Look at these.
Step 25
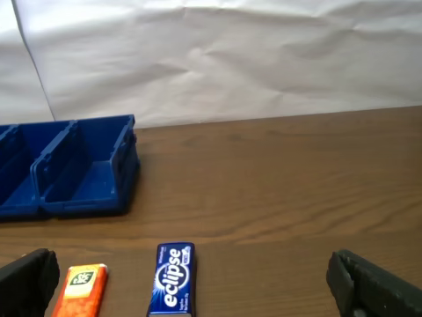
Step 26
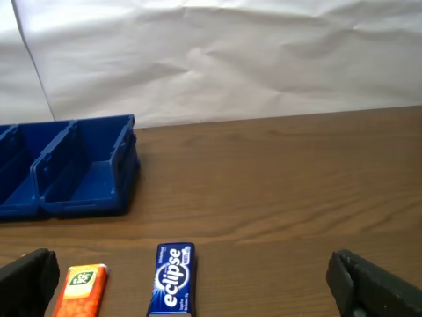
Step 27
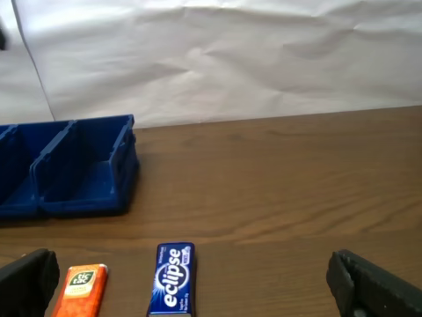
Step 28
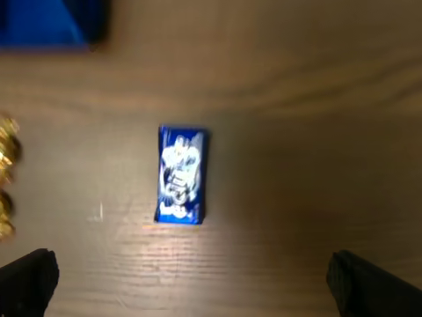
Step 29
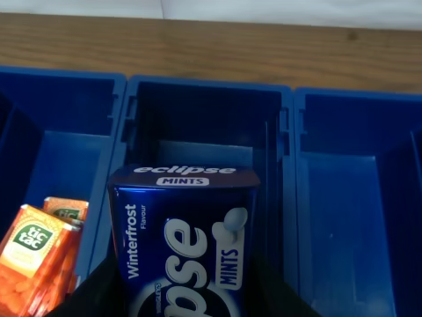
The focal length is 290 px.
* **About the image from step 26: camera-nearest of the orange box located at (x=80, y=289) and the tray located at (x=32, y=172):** the orange box
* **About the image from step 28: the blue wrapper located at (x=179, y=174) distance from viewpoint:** 22.2 cm
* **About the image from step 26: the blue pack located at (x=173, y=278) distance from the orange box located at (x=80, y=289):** 8.8 cm
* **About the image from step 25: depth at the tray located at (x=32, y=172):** 33.0 cm
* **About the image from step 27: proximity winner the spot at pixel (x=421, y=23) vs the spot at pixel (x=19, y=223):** the spot at pixel (x=19, y=223)
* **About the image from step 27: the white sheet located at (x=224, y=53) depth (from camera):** 54.5 cm
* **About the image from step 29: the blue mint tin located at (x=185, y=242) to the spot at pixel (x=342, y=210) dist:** 19.6 cm
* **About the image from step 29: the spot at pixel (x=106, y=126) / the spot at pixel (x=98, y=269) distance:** 17.3 cm
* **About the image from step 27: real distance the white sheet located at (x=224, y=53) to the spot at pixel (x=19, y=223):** 43.5 cm
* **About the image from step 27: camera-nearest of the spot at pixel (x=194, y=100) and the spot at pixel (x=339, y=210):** the spot at pixel (x=339, y=210)
